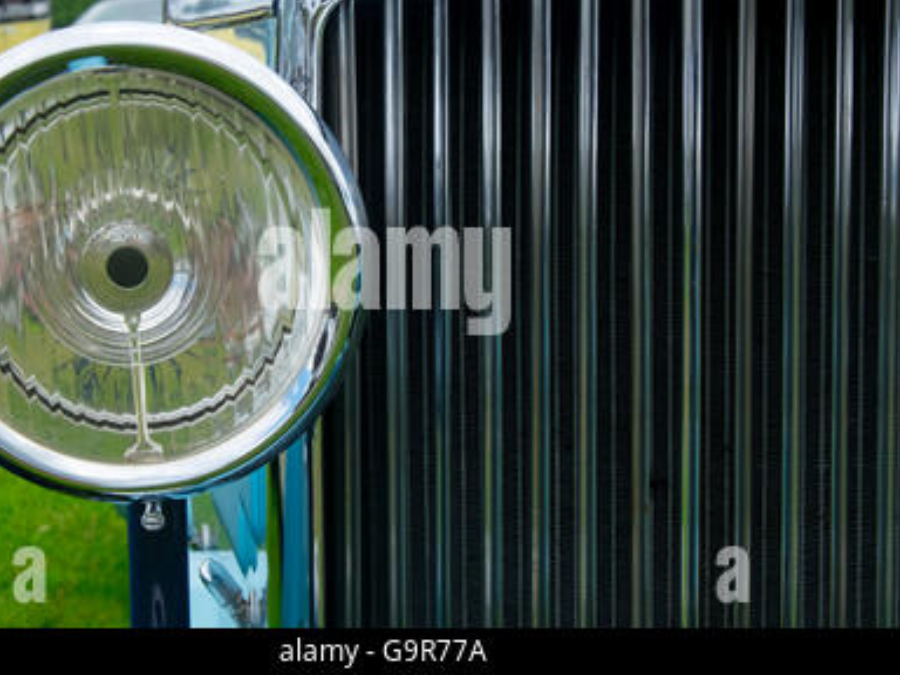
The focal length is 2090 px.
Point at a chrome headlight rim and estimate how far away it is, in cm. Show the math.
Pixel: (1, 94)
Opposite edges: (104, 24), (127, 498)
Span in the image = √((127 - 104)² + (498 - 24)²) = 475 px
Real span ≈ 25.2 cm
Distance = focal length · real span / span in the image = 2090 · 25.2 / 475 = 110.9 cm
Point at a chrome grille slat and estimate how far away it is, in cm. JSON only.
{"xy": [641, 282], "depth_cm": 122.8}
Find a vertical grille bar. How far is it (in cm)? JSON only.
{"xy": [840, 273], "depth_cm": 123.5}
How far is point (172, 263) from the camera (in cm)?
114.3
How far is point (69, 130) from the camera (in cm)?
113.1
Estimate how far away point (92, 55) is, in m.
1.088
